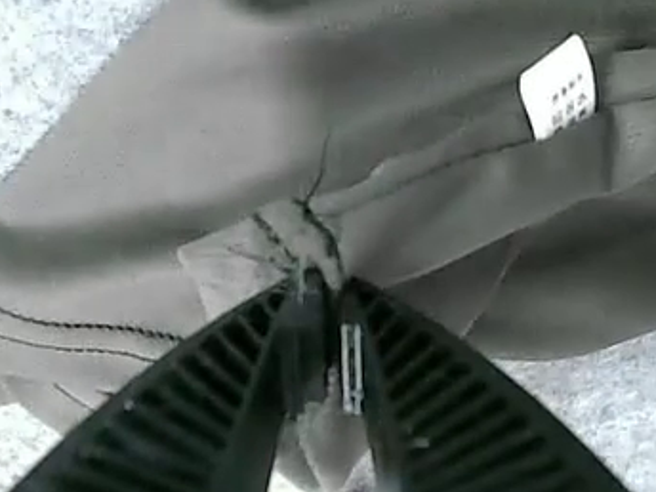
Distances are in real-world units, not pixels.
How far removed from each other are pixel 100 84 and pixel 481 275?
0.093 meters

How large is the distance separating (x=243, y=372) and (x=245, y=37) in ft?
0.261

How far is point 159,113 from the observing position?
180mm

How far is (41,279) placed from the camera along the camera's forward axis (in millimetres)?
201

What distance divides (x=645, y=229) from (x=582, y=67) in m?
0.048

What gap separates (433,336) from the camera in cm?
11.7

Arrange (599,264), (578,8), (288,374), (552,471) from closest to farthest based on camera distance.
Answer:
1. (552,471)
2. (288,374)
3. (578,8)
4. (599,264)

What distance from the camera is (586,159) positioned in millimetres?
176

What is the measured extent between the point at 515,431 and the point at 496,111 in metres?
0.091

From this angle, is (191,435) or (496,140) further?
(496,140)

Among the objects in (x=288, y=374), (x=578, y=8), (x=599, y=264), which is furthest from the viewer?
(x=599, y=264)

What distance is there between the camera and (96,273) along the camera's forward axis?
0.198 metres

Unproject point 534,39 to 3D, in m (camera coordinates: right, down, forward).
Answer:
(0.041, -0.041, 0.166)

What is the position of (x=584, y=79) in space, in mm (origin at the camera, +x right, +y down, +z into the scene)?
(51, -33, 168)

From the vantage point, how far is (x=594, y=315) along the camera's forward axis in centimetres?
20.5

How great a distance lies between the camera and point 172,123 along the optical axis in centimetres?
18.1

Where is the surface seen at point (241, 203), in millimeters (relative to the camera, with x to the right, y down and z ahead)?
(-19, -9, 188)

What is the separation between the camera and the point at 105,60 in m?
0.197

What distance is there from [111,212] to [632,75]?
0.114 meters

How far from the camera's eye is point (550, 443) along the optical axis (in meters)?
0.094

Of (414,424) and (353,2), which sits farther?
(353,2)

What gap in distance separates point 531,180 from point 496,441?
0.297 feet

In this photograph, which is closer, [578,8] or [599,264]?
[578,8]
